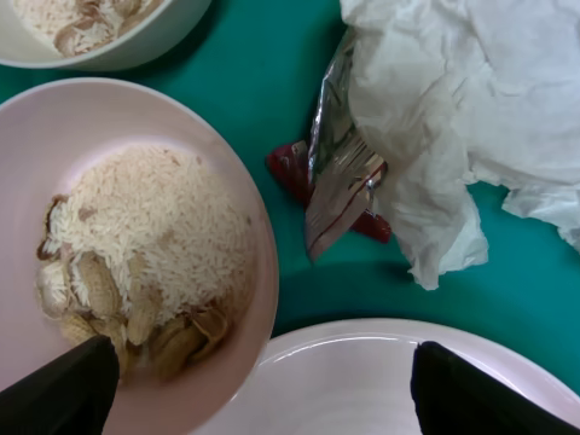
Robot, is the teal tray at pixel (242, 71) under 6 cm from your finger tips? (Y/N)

N

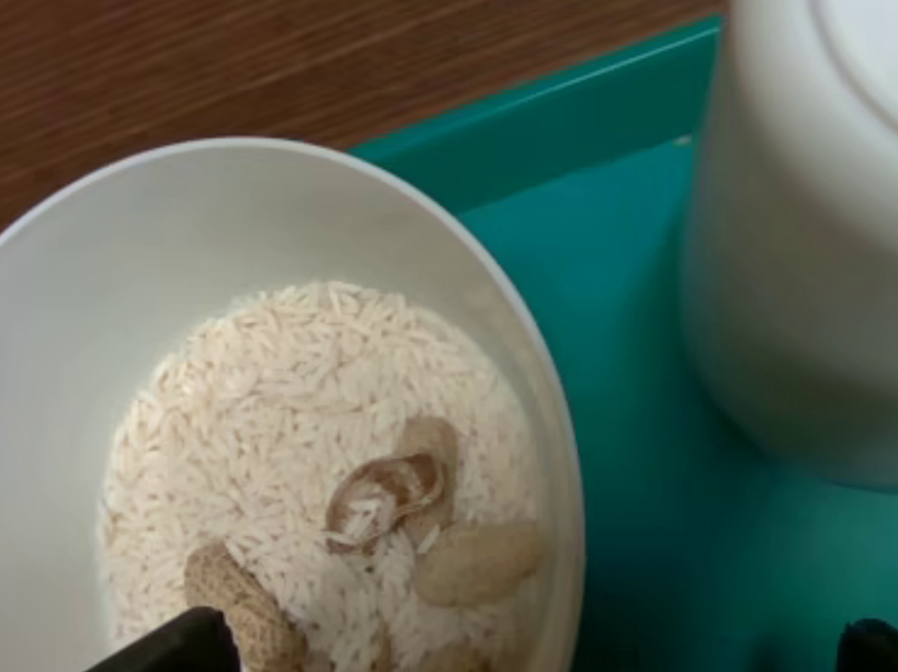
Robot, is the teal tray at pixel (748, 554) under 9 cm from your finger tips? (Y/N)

Y

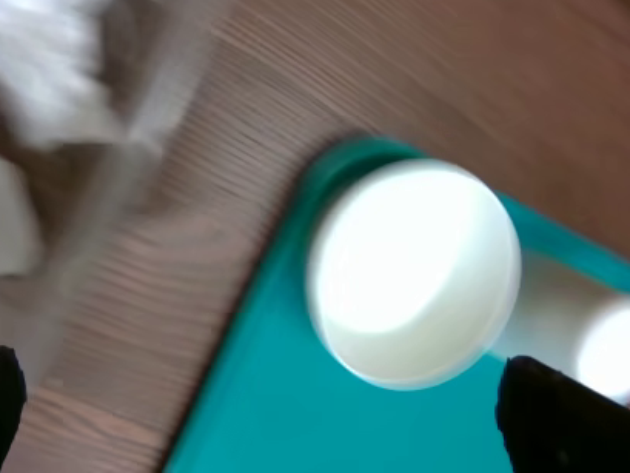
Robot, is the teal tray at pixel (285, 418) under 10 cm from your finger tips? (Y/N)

N

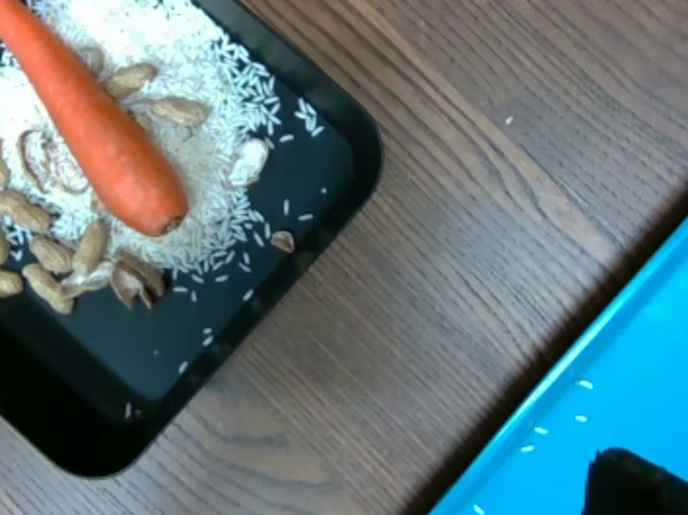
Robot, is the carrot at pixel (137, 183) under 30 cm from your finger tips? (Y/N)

Y

